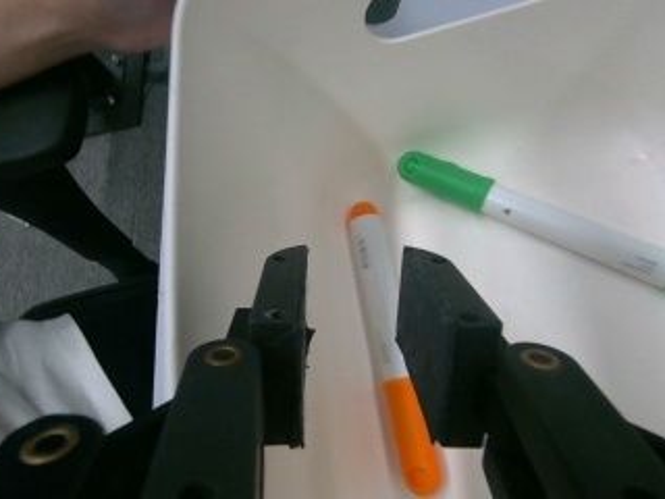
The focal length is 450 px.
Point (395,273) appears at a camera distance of 21 centimetres.
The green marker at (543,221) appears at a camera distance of 21 centimetres.
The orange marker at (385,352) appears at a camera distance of 20 centimetres.
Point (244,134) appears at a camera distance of 14 centimetres.
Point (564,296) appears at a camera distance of 21 centimetres.
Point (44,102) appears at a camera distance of 29 centimetres.
